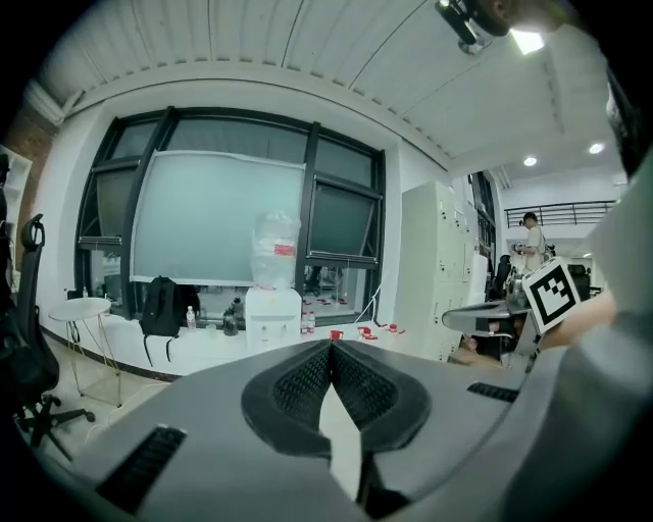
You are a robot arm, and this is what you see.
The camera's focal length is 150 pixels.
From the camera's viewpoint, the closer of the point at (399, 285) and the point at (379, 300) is the point at (399, 285).
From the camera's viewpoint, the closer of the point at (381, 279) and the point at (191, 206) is the point at (191, 206).
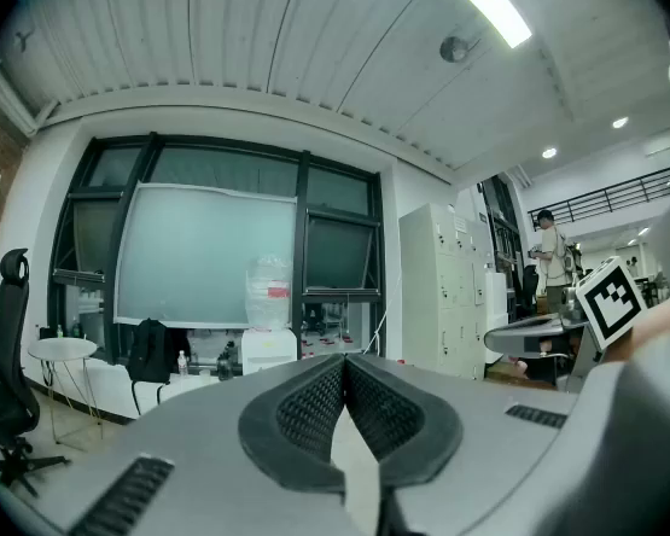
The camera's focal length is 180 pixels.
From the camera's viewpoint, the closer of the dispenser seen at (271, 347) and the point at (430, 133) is the dispenser seen at (271, 347).
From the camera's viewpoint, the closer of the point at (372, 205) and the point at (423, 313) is the point at (423, 313).
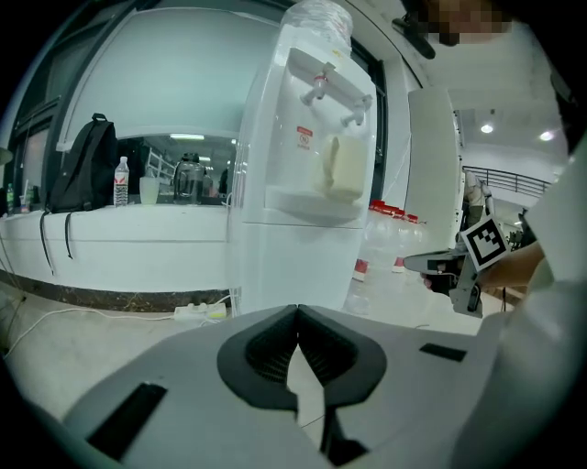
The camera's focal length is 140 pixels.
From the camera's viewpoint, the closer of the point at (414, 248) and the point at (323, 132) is the point at (323, 132).
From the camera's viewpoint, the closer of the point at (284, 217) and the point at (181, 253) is the point at (284, 217).
